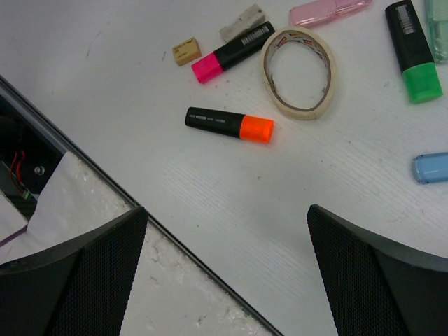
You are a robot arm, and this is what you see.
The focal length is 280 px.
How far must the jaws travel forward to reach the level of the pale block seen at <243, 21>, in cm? 26.1
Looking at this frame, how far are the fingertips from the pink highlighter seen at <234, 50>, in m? 0.231
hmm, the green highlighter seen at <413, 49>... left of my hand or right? right
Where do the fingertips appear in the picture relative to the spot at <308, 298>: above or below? above
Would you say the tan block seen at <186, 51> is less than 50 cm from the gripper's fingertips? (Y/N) Y
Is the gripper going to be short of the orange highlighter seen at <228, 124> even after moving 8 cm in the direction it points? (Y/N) Y
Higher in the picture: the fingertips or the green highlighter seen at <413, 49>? the green highlighter seen at <413, 49>
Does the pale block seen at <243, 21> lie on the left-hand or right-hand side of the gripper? right
